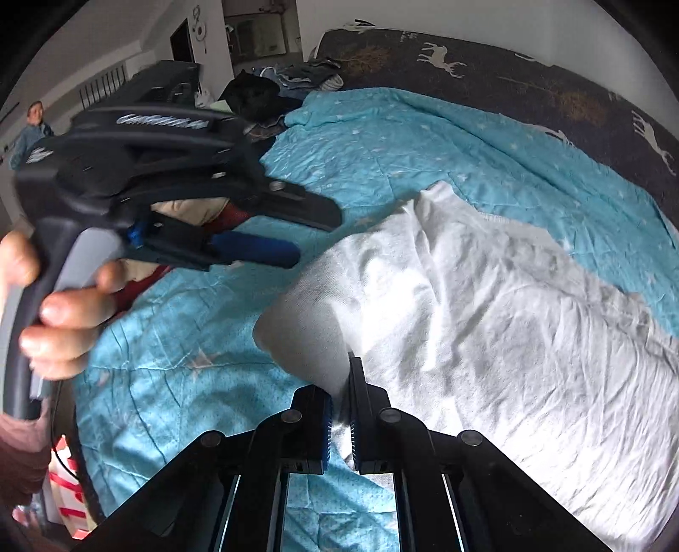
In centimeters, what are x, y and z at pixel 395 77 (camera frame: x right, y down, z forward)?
(22.8, -94.0, 79.5)

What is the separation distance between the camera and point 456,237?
0.184m

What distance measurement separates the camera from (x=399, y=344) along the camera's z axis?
131 mm

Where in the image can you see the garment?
(306, 339)

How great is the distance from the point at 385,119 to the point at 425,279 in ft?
2.663

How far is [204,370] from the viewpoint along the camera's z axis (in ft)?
0.538

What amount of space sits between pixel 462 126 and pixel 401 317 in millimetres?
742

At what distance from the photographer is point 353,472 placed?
122 millimetres

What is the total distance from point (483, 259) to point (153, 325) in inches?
11.51

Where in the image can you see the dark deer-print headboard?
(530, 76)

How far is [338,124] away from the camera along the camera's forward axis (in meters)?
0.768

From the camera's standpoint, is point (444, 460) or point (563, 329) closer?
point (444, 460)

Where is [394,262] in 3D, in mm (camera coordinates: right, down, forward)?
(30, -21, 147)

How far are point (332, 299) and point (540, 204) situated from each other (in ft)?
1.229

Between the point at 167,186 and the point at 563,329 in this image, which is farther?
the point at 563,329

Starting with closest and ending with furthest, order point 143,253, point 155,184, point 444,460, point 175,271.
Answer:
point 444,460 → point 155,184 → point 143,253 → point 175,271

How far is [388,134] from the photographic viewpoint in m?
0.660

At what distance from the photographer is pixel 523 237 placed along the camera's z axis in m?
0.227

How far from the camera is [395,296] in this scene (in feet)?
0.459
